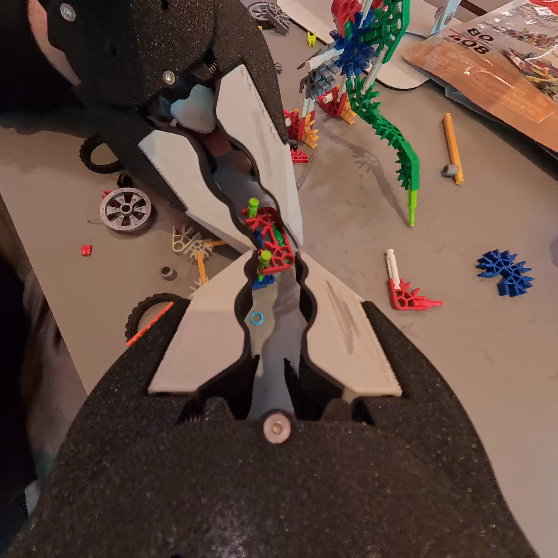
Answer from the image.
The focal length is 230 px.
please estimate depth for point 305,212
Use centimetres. Approximately 20.1 centimetres.
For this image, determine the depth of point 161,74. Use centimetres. 11.1 centimetres, roughly.
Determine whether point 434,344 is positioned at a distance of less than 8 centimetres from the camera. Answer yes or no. no
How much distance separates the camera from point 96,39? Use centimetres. About 10.5 centimetres.
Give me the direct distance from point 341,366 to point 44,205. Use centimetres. approx 26.3 centimetres
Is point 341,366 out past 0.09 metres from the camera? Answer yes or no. no
